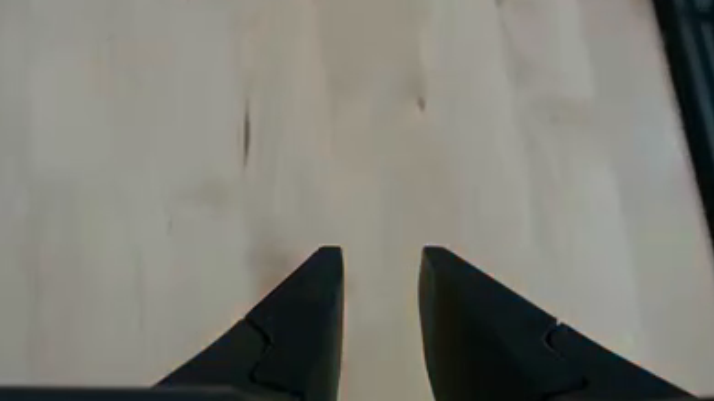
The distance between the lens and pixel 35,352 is 24.8 centimetres.
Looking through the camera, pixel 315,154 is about 29.2 centimetres away.
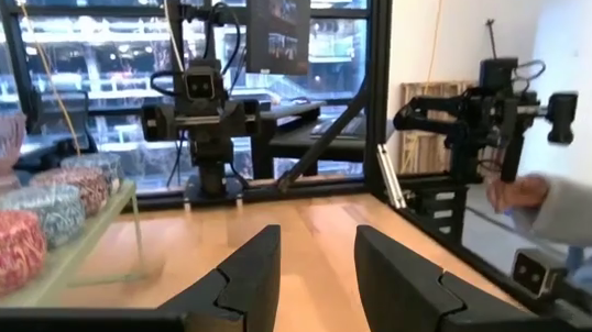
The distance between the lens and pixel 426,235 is 61.8 centimetres.
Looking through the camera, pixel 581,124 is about 280.4 centimetres away.
